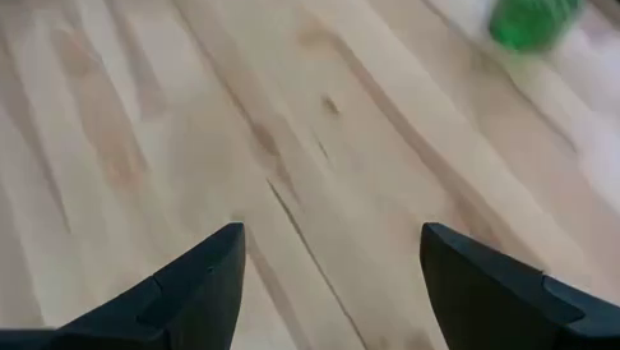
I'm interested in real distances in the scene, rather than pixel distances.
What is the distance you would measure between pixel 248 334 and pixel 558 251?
0.244 metres

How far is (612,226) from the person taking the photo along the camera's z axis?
0.315 meters

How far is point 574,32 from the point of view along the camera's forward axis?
37.7 centimetres

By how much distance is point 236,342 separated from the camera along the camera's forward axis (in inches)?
12.45

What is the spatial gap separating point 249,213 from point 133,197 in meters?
0.110

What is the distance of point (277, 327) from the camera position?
31.7cm

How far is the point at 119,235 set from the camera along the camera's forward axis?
0.358 metres

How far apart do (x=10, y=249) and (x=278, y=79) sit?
28.9cm

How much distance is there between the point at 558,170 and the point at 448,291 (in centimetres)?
29.6

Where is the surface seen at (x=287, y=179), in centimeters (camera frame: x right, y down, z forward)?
(-2.0, 0.4, 35.9)

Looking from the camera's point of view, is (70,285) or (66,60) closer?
(70,285)

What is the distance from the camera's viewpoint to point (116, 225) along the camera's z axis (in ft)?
1.186

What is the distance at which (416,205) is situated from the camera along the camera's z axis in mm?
338

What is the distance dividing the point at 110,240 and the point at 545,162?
37.3cm

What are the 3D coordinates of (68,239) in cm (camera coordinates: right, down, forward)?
(-21.5, 5.7, 36.2)

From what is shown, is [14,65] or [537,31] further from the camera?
[14,65]

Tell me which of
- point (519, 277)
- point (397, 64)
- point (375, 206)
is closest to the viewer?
point (519, 277)

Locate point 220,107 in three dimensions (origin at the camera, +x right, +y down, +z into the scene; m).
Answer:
(-0.086, -0.064, 0.392)

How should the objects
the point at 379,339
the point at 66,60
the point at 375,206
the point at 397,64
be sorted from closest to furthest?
the point at 379,339, the point at 375,206, the point at 397,64, the point at 66,60

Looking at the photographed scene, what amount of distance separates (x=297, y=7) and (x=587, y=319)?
41.6cm

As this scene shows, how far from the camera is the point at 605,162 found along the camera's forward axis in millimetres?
332

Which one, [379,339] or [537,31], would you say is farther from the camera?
[537,31]

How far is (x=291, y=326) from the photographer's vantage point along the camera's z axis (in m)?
0.316
